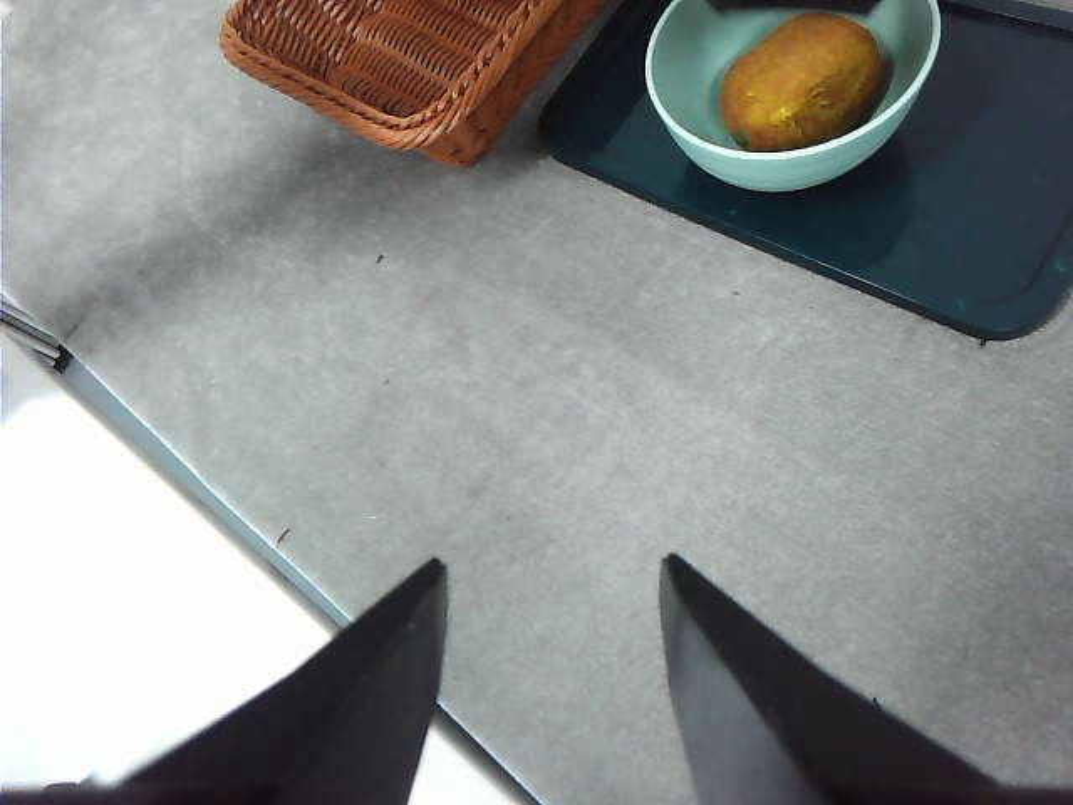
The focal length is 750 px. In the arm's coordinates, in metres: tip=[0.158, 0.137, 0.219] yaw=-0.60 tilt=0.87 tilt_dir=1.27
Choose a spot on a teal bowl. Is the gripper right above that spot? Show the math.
Teal bowl: at (698, 41)
Going straight down, the gripper lands at: (718, 688)
Gap right in the picture ≈ 0.023 m (as if seen from straight overhead; perspective puts the point's pixel left of the landing spot)
Gap up in the picture ≈ 0.287 m
Picture right, in the arm's axes = (cos(yaw), sin(yaw)) = (cos(-0.60), sin(-0.60)) = (0.825, -0.565)
Picture up, in the arm's axes = (-sin(yaw), cos(yaw)) = (0.565, 0.825)
Move = gap right * picture right + gap up * picture up = 0.023 * (0.825, -0.565) + 0.287 * (0.565, 0.825) = (0.181, 0.224) m
New position = tip + move = (0.158, 0.137) + (0.181, 0.224) = (0.339, 0.361) m
Length of the move = sqrt(0.181^2 + 0.224^2) = 0.288 m
Lined up (within 0.02 m)? 0.288 >= 0.02, so no
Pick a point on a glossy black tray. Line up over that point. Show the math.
Glossy black tray: at (951, 225)
Going straight down, the gripper lands at: (718, 688)
Gap right in the picture ≈ 0.118 m
Gap up in the picture ≈ 0.186 m
Picture right, in the arm's axes = (cos(yaw), sin(yaw)) = (cos(-0.60), sin(-0.60)) = (0.825, -0.565)
Picture up, in the arm's axes = (-sin(yaw), cos(yaw)) = (0.565, 0.825)
Move = gap right * picture right + gap up * picture up = 0.118 * (0.825, -0.565) + 0.186 * (0.565, 0.825) = (0.202, 0.087) m
New position = tip + move = (0.158, 0.137) + (0.202, 0.087) = (0.360, 0.224) m
Length of the move = sqrt(0.202^2 + 0.087^2) = 0.220 m
Lined up before the move (within 0.02 m)? 0.220 >= 0.02, so no
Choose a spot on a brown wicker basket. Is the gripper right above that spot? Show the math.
Brown wicker basket: at (430, 76)
Going straight down, the gripper lands at: (718, 688)
Gap right in the picture ≈ -0.134 m
Gap up in the picture ≈ 0.342 m
Picture right, in the arm's axes = (cos(yaw), sin(yaw)) = (cos(-0.60), sin(-0.60)) = (0.825, -0.565)
Picture up, in the arm's axes = (-sin(yaw), cos(yaw)) = (0.565, 0.825)
Move = gap right * picture right + gap up * picture up = -0.134 * (0.825, -0.565) + 0.342 * (0.565, 0.825) = (0.083, 0.358) m
New position = tip + move = (0.158, 0.137) + (0.083, 0.358) = (0.241, 0.495) m
Length of the move = sqrt(0.083^2 + 0.358^2) = 0.367 m
Lined up (within 0.02 m)? 0.367 >= 0.02, so no
